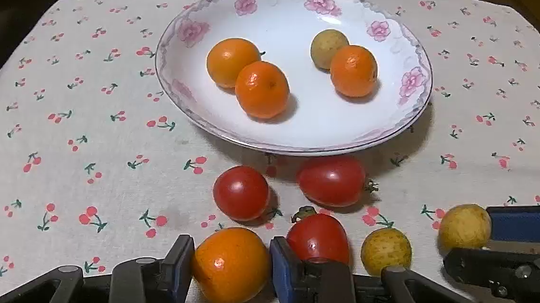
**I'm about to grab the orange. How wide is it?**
It's about 3.1cm across.

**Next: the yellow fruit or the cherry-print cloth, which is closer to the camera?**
The yellow fruit is closest.

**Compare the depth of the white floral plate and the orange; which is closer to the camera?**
Should be the orange.

